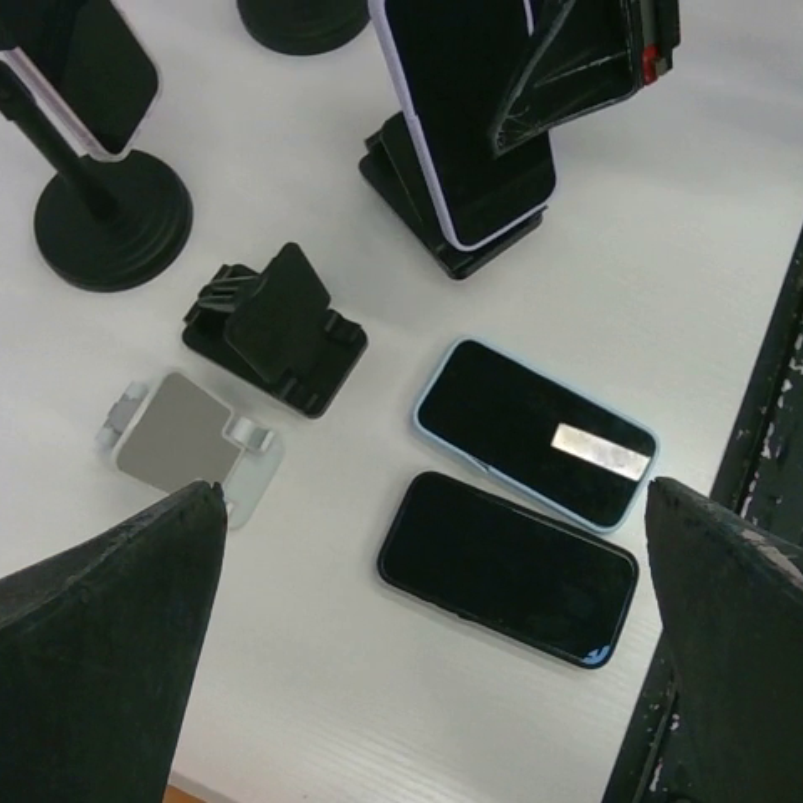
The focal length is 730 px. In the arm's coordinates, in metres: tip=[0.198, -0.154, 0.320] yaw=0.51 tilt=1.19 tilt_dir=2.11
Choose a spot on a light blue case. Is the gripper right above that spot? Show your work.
Light blue case: at (506, 480)
Spot straight below the gripper: (467, 588)
Error right in the image ≈ 0.025 m
Error up in the image ≈ 0.066 m
Image right, in the arm's axes = (cos(yaw), sin(yaw)) = (cos(0.51), sin(0.51)) = (0.873, 0.488)
Image up, in the arm's axes = (-sin(yaw), cos(yaw)) = (-0.488, 0.873)
Move = error right × image right + error up × image up = 0.025 × (0.873, 0.488) + 0.066 × (-0.488, 0.873) = (-0.010, 0.070) m
New position = tip + move = (0.198, -0.154) + (-0.010, 0.070) = (0.188, -0.084) m
Distance to move = √((-0.010)² + 0.070²) = 0.071 m
Lined up (within 0.02 m)? 0.071 ≥ 0.02, so no
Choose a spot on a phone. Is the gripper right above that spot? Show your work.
Phone: at (480, 556)
Spot straight below the gripper: (467, 588)
Error right in the image ≈ 0.009 m
Error up in the image ≈ 0.019 m
Image right, in the arm's axes = (cos(yaw), sin(yaw)) = (cos(0.51), sin(0.51)) = (0.873, 0.488)
Image up, in the arm's axes = (-sin(yaw), cos(yaw)) = (-0.488, 0.873)
Move = error right × image right + error up × image up = 0.009 × (0.873, 0.488) + 0.019 × (-0.488, 0.873) = (-0.001, 0.021) m
New position = tip + move = (0.198, -0.154) + (-0.001, 0.021) = (0.197, -0.133) m
Distance to move = √((-0.001)² + 0.021²) = 0.021 m
Lined up (within 0.02 m)? 0.021 ≥ 0.02, so no
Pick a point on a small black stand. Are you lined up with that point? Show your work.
Small black stand: at (270, 330)
Spot straight below the gripper: (467, 588)
Error right in the image ≈ -0.110 m
Error up in the image ≈ 0.143 m
Image right, in the arm's axes = (cos(yaw), sin(yaw)) = (cos(0.51), sin(0.51)) = (0.873, 0.488)
Image up, in the arm's axes = (-sin(yaw), cos(yaw)) = (-0.488, 0.873)
Move = error right × image right + error up × image up = -0.110 × (0.873, 0.488) + 0.143 × (-0.488, 0.873) = (-0.166, 0.071) m
New position = tip + move = (0.198, -0.154) + (-0.166, 0.071) = (0.032, -0.083) m
Distance to move = √((-0.166)² + 0.071²) = 0.181 m
Lined up (within 0.02 m)? 0.181 ≥ 0.02, so no
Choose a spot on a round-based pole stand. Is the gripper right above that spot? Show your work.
Round-based pole stand: at (112, 238)
Spot straight below the gripper: (467, 588)
Error right in the image ≈ -0.246 m
Error up in the image ≈ 0.241 m
Image right, in the arm's axes = (cos(yaw), sin(yaw)) = (cos(0.51), sin(0.51)) = (0.873, 0.488)
Image up, in the arm's axes = (-sin(yaw), cos(yaw)) = (-0.488, 0.873)
Move = error right × image right + error up × image up = -0.246 × (0.873, 0.488) + 0.241 × (-0.488, 0.873) = (-0.332, 0.090) m
New position = tip + move = (0.198, -0.154) + (-0.332, 0.090) = (-0.134, -0.064) m
Distance to move = √((-0.332)² + 0.090²) = 0.344 m
Lined up (within 0.02 m)? 0.344 ≥ 0.02, so no
